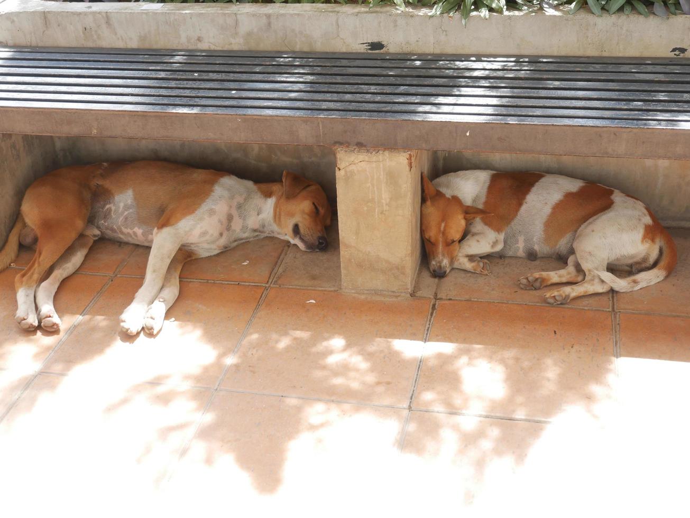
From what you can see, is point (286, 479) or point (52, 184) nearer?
point (286, 479)

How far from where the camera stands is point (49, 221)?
4324mm

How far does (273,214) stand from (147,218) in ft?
2.59

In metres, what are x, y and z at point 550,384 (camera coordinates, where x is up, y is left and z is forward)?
(-0.58, -0.96, 3.38)

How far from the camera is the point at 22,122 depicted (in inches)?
146

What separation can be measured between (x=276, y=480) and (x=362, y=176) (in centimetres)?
156

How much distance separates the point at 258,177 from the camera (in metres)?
4.96

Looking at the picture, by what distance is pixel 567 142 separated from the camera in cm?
323

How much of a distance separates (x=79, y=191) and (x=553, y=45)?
2.92 m

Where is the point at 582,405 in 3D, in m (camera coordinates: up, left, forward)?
(-0.66, -1.06, 3.25)

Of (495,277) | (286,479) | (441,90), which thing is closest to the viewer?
(286,479)

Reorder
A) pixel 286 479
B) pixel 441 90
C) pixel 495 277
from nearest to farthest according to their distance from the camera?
1. pixel 286 479
2. pixel 441 90
3. pixel 495 277

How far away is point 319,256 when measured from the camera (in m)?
4.49

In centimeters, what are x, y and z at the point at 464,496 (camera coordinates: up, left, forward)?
(-93, -47, 283)

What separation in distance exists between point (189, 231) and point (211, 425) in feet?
4.78

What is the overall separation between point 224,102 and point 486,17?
4.82 ft

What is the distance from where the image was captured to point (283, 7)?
419 centimetres

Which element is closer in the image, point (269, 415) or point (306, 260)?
point (269, 415)

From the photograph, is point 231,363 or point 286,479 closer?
point 286,479

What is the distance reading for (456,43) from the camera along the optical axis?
397cm

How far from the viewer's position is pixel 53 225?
432cm

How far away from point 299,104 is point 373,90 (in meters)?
0.39

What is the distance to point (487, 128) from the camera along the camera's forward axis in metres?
3.25
